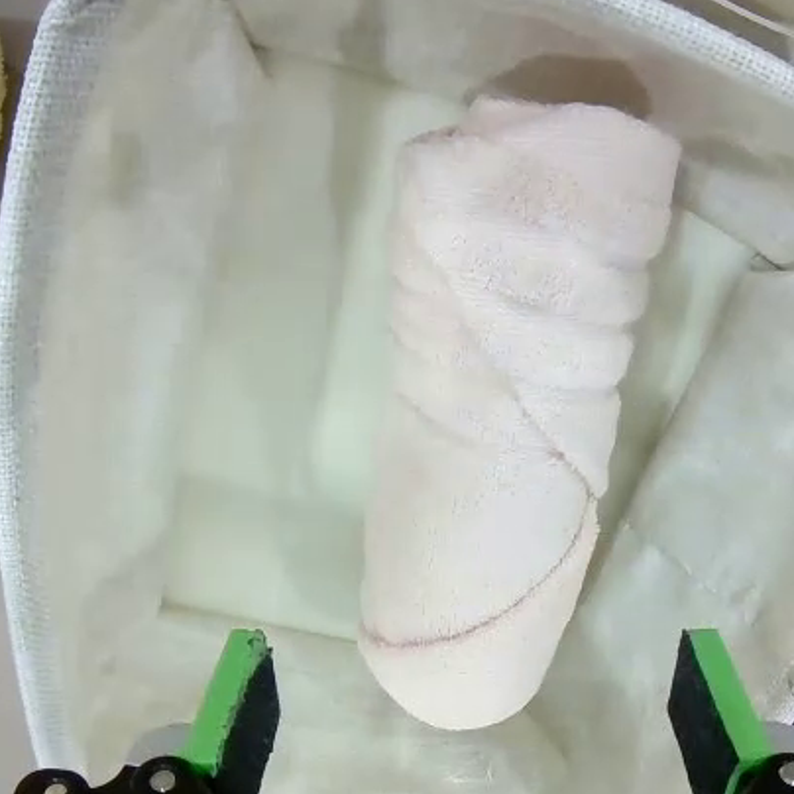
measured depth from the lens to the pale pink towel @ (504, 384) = 182 millimeters
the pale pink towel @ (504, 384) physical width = 65 millimeters
